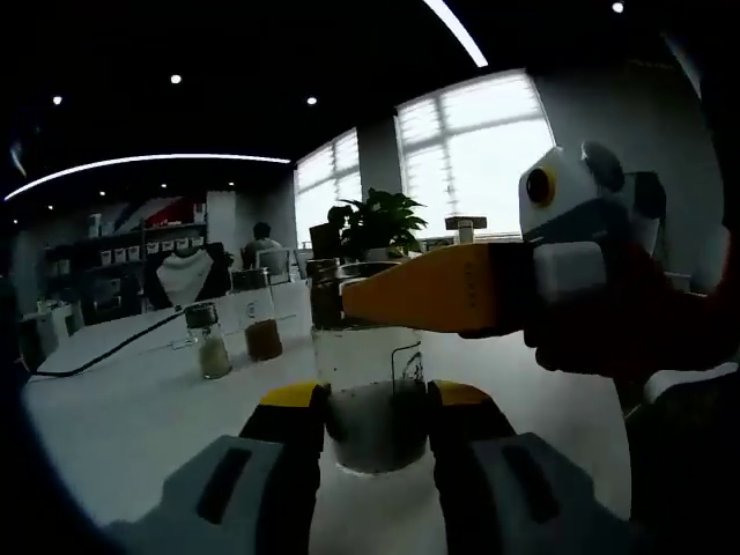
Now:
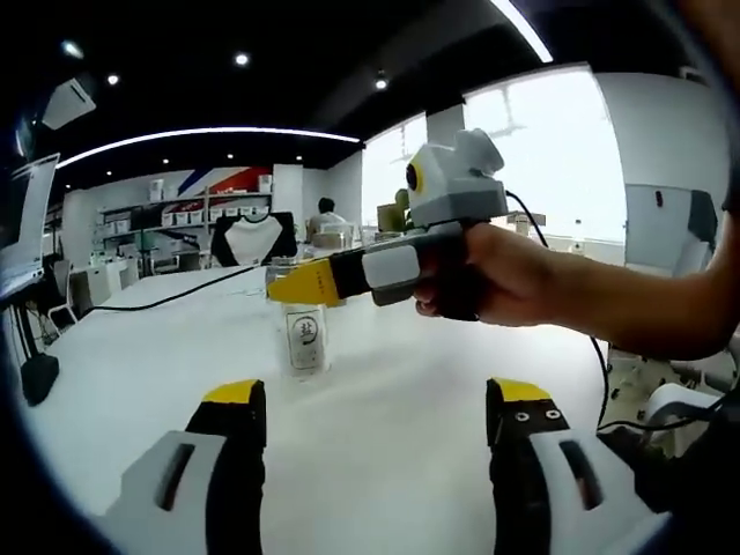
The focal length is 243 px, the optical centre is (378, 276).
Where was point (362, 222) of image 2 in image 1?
[297, 245]
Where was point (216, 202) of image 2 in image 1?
[152, 236]
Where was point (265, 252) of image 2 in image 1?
[197, 289]
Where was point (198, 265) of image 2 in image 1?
[139, 306]
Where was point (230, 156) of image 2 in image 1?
[164, 186]
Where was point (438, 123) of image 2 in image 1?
[369, 138]
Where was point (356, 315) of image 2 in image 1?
[292, 366]
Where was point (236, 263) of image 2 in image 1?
[170, 303]
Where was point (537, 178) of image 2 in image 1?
[473, 183]
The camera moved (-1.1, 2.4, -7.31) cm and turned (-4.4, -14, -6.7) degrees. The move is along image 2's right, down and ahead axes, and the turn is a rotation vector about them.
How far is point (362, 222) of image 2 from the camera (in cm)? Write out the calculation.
In image 1: (297, 245)
Lens distortion: small
With the camera's turn undone = (297, 245) rotated by (4.4, 14, 6.7) degrees = (363, 222)
Shift in x = 363 − 362 = 1 px, too small to triangulate
Estimated depth ≈ 440.9 cm
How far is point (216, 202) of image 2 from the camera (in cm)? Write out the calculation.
In image 1: (152, 236)
Lens distortion: too large to triangulate
Estimated depth ≈ 396.4 cm
